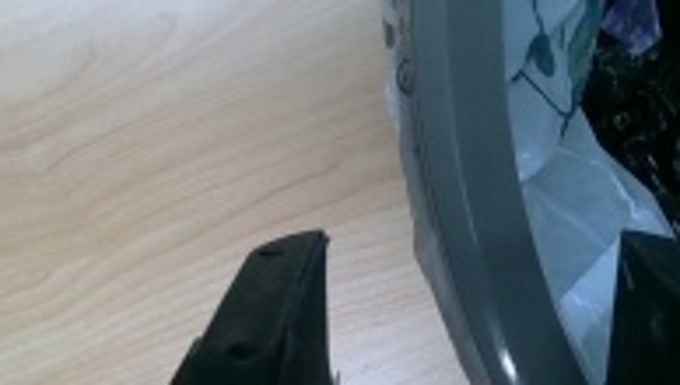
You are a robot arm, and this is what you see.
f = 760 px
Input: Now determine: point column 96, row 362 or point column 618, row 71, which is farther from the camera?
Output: Point column 96, row 362.
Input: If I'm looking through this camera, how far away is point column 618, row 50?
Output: 0.247 m.
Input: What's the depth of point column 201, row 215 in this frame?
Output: 0.390 m.
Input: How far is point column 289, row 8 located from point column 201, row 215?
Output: 0.111 m.
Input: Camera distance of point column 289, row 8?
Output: 0.377 m.
